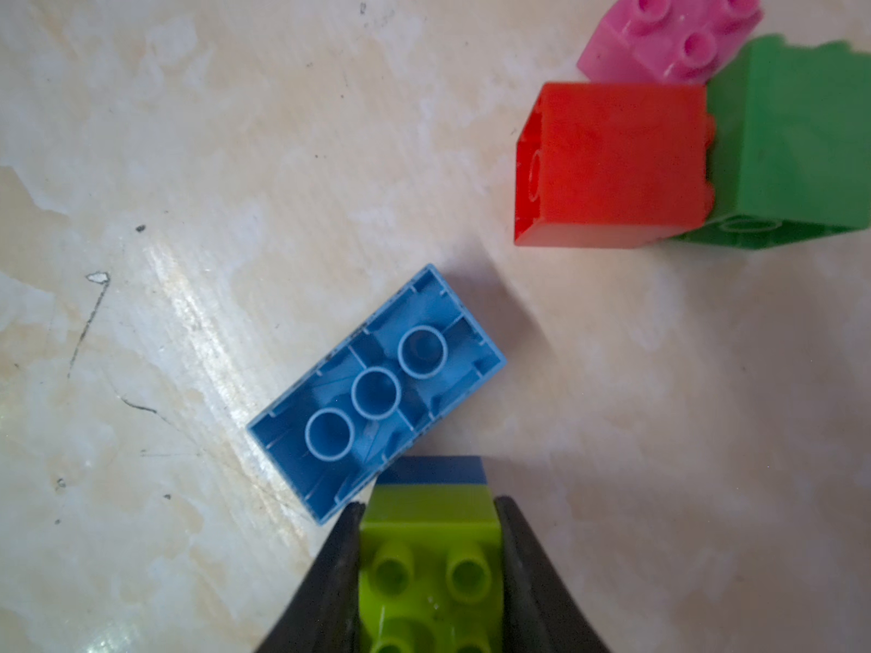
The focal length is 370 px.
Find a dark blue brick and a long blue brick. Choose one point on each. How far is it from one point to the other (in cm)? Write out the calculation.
Dark blue brick: pixel (431, 470), depth ≈ 10.8 cm
Long blue brick: pixel (374, 390), depth ≈ 9.7 cm
Difference in the image plane ≈ 2.9 cm
Depth difference = 10.8 − 9.7 = 1.1 cm
Distance = √(difference in the image plane² + depth difference²) = √(2.9² + 1.1²) = 3.1 cm
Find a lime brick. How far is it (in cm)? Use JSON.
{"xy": [431, 576], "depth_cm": 7.9}
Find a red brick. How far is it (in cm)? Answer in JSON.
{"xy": [613, 163], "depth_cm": 8.5}
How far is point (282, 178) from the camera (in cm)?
11.8
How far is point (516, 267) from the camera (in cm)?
11.6
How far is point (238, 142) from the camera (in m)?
0.118
